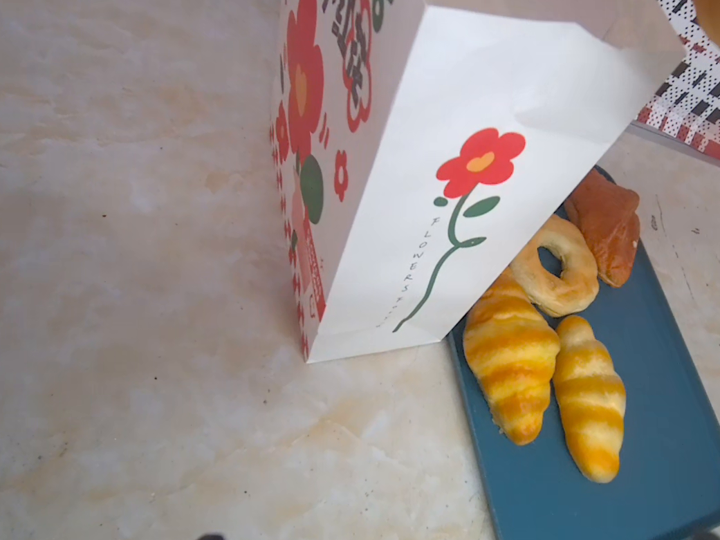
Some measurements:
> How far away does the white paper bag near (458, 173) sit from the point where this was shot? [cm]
Approximately 19.7 cm.
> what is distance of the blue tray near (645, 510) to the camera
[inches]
I'd say 13.7 in.
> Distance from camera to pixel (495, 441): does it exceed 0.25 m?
yes
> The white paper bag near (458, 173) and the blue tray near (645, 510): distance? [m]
Best guess: 0.340 m.
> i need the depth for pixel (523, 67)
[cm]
15.2 cm, roughly.
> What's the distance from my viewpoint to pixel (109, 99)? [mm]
I'd estimate 420 mm.
